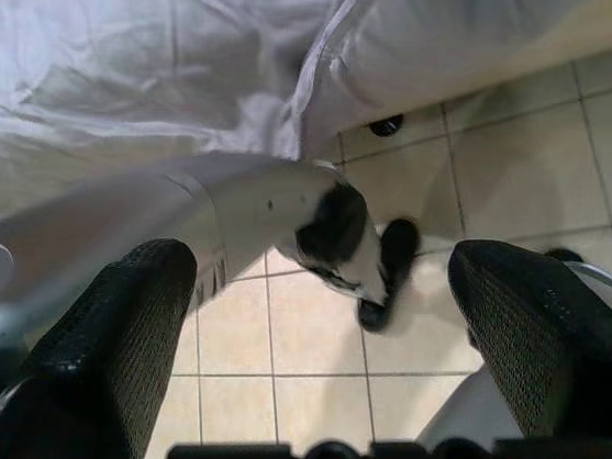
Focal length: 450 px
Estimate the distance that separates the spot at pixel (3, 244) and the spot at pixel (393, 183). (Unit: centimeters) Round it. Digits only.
64
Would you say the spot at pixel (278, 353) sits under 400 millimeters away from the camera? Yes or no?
no
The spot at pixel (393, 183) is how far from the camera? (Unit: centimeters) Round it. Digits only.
74
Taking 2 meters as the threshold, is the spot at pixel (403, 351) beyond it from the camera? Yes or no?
no
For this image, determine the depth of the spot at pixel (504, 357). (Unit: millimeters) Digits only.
84
